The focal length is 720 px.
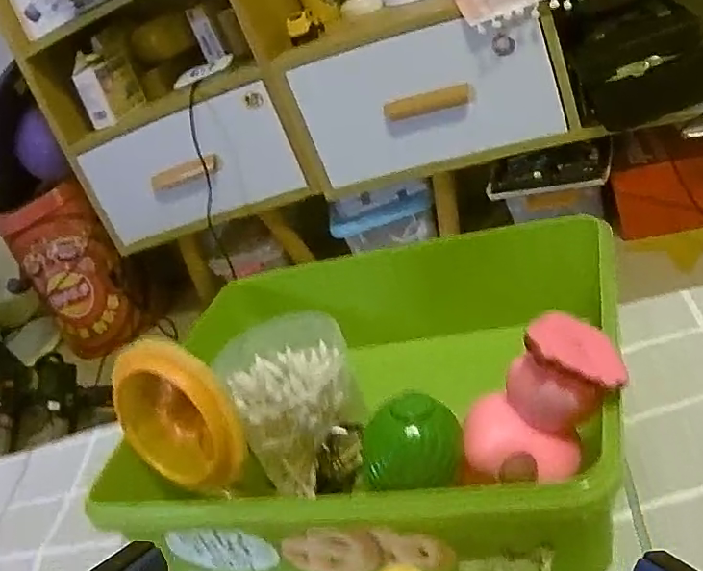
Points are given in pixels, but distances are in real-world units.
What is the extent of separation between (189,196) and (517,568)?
96.4 centimetres

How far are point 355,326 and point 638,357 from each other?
0.182 m

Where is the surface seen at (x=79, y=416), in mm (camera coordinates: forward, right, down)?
(1114, -452, 204)

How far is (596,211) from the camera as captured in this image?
107.0 cm

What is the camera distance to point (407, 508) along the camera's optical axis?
25.2cm

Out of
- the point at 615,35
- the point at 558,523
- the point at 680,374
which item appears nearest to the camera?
the point at 558,523

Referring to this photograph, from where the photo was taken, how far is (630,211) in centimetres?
101.0

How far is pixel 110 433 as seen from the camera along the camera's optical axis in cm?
50.6

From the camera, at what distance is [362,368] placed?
45.7 cm

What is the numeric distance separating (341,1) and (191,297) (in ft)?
2.043

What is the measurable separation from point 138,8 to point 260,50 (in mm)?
327

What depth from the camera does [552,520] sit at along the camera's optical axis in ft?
0.798

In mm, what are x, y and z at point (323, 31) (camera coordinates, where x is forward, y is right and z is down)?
(1079, -47, -400)

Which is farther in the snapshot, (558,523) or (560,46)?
(560,46)

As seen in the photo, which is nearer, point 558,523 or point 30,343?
point 558,523

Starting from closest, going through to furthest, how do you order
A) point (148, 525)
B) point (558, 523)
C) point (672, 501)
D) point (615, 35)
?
point (558, 523) → point (672, 501) → point (148, 525) → point (615, 35)

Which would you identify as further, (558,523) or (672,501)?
(672,501)

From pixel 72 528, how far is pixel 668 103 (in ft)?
2.785

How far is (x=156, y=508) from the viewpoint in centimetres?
30.2

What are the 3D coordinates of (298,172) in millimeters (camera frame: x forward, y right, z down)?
(1082, -81, -172)

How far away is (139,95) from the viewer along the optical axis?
1137 millimetres

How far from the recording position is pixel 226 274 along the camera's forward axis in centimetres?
125.8

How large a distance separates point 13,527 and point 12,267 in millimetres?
1314
